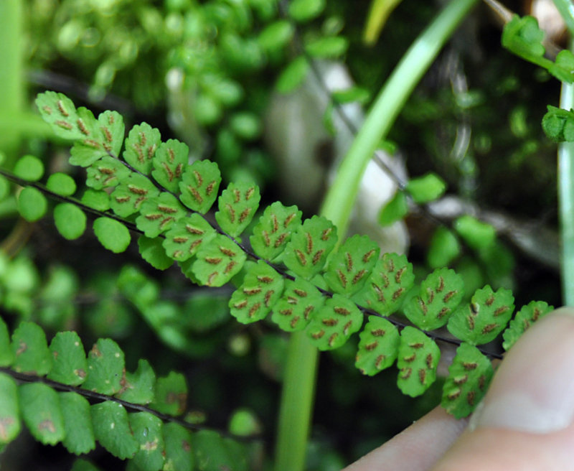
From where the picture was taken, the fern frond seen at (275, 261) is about 0.11 m away.
